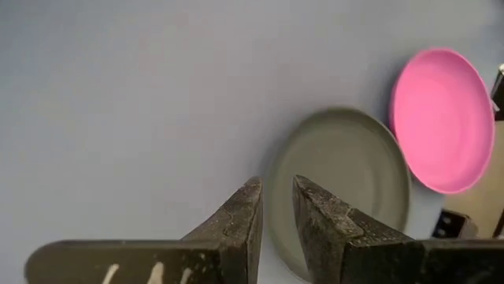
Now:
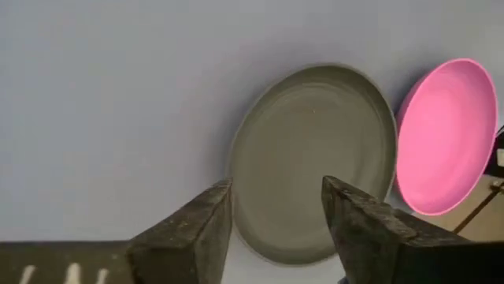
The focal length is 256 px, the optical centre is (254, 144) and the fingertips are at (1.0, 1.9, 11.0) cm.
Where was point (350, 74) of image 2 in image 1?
[344, 112]
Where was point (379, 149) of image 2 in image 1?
[387, 157]
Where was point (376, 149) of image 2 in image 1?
[384, 158]
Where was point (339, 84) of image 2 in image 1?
[338, 120]
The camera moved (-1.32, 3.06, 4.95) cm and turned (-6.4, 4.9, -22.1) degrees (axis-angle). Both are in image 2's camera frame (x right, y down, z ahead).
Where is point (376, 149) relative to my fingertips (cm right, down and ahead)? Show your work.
Same point in image 1: (384, 158)
Lens distortion: small
Without the rotation = (384, 158) rotated by (6.4, -4.9, 22.1) degrees = (348, 172)
Shift in x = 348 − 376 = -28 px
Pixels from centre = 348 − 254 = 94 px
Depth = (focal length × move right − pixels from centre × move ahead) ÷ shift = (256 × (-1.32) − 94 × 4.95) ÷ (-28) = (-337.92 − 465.3) ÷ (-28) = -803.22 ÷ (-28) = 28.7 cm
Right of the camera = (x − centre x) × depth ÷ focal length = (376 − 254) × 28.7 ÷ 256 = 13.7 cm
Down from the camera = (y − centre y) × depth ÷ focal length = (149 − 144) × 28.7 ÷ 256 = 0.6 cm
From the fingertips = (right, down, depth) − fingertips = (13.7, 0.6, 28.7) − (1.0, 1.9, 11.0) = (12.7, -1.3, 17.7) cm
Would closing now pinch that exact spot? no
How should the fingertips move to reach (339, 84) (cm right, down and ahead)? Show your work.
Same point in image 1: (338, 120)
Lens distortion: small
Without the rotation = (338, 120) rotated by (6.4, -4.9, 22.1) degrees = (324, 121)
Shift in y = 121 − 84 = 37 px
Pixels from centre = 121 − 144 = -23 px
Depth = (focal length × move down − pixels from centre × move ahead) ÷ shift = (256 × 3.06 − (-23) × 4.95) ÷ 37 = (783.36 − (-113.85)) ÷ 37 = 897.21 ÷ 37 = 24.2 cm
Right of the camera = (x − centre x) × depth ÷ focal length = (339 − 254) × 24.2 ÷ 256 = 8.0 cm
Down from the camera = (y − centre y) × depth ÷ focal length = (84 − 144) × 24.2 ÷ 256 = -5.7 cm
From the fingertips = (right, down, depth) − fingertips = (8.0, -5.7, 24.2) − (1.0, 1.9, 11.0) = (7.0, -7.6, 13.2) cm
Would closing now pinch that exact spot? no
